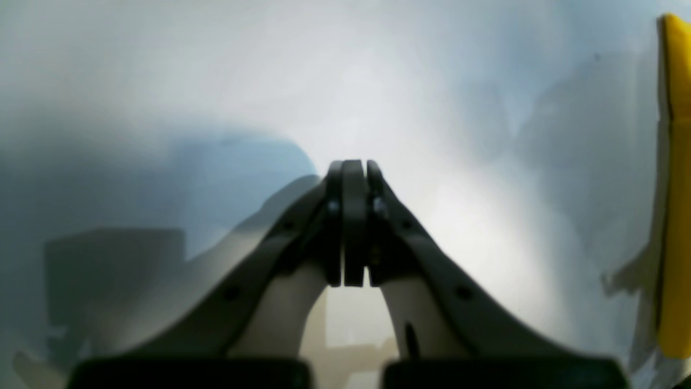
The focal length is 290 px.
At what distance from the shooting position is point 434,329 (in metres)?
0.064

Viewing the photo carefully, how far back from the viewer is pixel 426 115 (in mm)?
140

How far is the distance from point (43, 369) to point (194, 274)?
0.222 feet

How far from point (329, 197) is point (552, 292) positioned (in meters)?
0.145

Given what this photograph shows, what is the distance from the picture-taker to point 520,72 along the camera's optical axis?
14.9cm

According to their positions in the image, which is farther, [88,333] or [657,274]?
[657,274]

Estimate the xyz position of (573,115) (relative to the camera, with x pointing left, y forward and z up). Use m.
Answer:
(-0.120, 0.157, 0.044)

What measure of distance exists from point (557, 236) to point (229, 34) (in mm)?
189

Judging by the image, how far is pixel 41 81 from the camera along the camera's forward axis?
107 mm

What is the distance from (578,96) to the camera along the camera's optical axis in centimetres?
15.7

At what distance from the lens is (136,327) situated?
0.395 feet

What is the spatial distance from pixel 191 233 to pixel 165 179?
0.080ft

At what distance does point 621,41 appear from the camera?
161 mm

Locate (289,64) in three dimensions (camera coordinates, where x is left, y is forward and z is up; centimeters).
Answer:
(2.6, 12.5, 5.7)

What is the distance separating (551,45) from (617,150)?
71 mm

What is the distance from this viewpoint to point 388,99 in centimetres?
13.5

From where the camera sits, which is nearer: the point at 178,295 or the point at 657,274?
the point at 178,295

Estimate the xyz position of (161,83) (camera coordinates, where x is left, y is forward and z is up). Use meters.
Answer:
(0.076, 0.116, 0.045)

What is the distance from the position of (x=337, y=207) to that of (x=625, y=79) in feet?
0.614

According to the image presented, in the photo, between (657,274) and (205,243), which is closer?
(205,243)

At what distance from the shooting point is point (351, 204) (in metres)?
0.093
